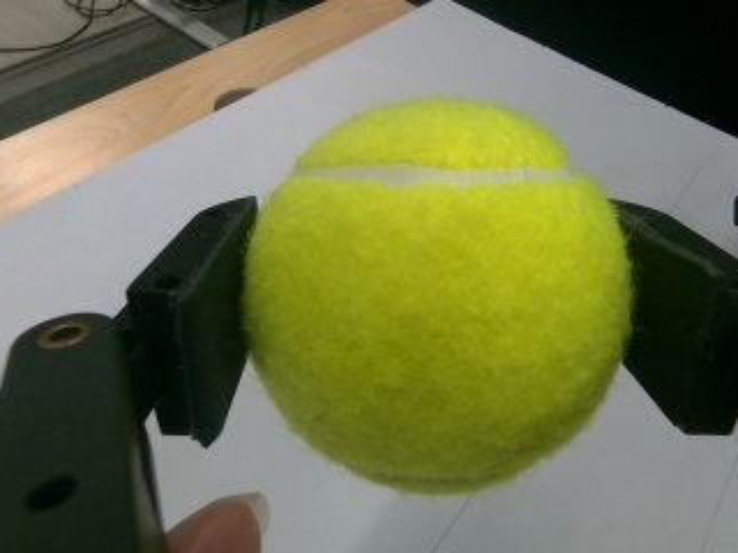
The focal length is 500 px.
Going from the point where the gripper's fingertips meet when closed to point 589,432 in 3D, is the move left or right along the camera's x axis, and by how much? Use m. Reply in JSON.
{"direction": "right", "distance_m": 0.101}

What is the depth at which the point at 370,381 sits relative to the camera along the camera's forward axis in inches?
2.98

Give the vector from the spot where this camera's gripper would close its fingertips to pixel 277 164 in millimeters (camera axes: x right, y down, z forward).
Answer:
(-73, -72, 241)

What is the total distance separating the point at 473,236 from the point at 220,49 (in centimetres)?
47.6

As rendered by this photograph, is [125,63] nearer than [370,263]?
No

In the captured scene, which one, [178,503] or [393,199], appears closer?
[393,199]

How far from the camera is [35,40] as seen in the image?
1.669 m

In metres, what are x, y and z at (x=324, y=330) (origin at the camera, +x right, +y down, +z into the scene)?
(-0.007, 0.008, 0.078)

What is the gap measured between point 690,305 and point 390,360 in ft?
0.165

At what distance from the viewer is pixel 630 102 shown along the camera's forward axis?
427 mm

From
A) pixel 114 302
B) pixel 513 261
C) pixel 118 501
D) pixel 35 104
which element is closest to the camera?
pixel 118 501

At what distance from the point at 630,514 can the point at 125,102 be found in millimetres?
451

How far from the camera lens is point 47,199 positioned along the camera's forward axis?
1.047 ft

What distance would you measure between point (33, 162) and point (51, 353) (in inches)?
14.48

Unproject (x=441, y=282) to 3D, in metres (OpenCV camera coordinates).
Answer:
(0.011, 0.001, 0.072)

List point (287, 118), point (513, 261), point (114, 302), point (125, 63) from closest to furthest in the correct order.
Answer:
point (513, 261)
point (114, 302)
point (287, 118)
point (125, 63)

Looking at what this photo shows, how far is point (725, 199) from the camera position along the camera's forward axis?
0.357 m

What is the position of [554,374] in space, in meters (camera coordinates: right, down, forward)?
(0.028, 0.015, 0.075)

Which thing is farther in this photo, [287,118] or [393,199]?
[287,118]

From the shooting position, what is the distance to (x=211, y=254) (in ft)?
0.282

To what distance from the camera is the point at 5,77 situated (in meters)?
1.537

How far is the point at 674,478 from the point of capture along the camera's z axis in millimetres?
234

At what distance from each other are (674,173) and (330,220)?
38.6 cm

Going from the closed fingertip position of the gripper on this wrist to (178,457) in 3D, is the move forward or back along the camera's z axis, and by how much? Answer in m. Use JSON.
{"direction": "forward", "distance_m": 0.120}

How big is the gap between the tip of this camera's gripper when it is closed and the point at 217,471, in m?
0.167

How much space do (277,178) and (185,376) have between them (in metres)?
0.276

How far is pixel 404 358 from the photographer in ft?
0.241
